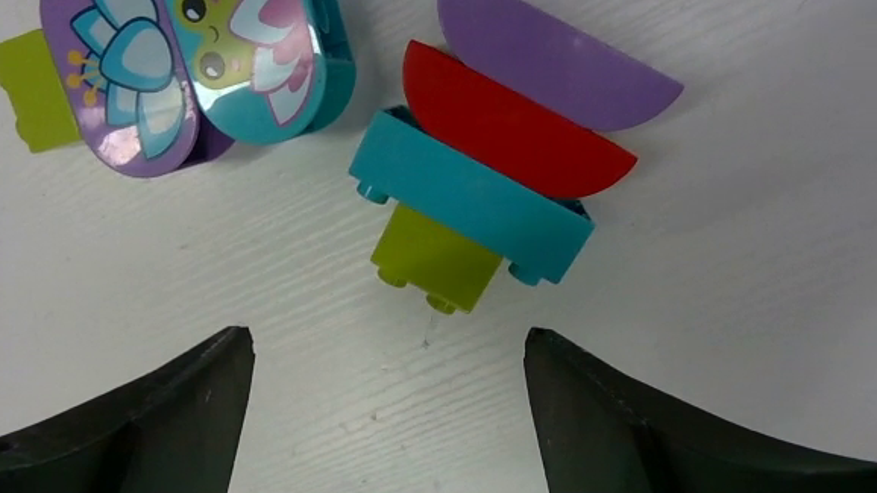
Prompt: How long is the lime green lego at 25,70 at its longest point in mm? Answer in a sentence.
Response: At its longest, the lime green lego at 25,70 measures roughly 31 millimetres.

